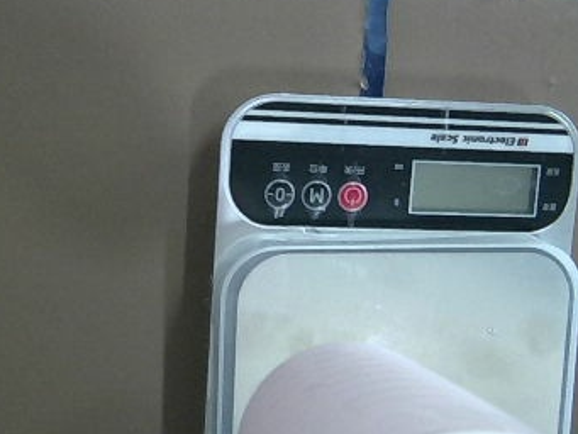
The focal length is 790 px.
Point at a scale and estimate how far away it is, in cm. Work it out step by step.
Location: (404, 224)
Endpoints: (212, 330), (574, 348)
Apparent size = √((574 − 212)² + (348 − 330)²) = 362 px
Real size ≈ 14.6 cm
Depth = focal length × real size ÷ apparent size = 790 × 14.6 ÷ 362 = 31.9 cm
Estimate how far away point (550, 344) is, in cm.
31.3
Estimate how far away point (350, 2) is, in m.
0.320
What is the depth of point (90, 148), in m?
0.312
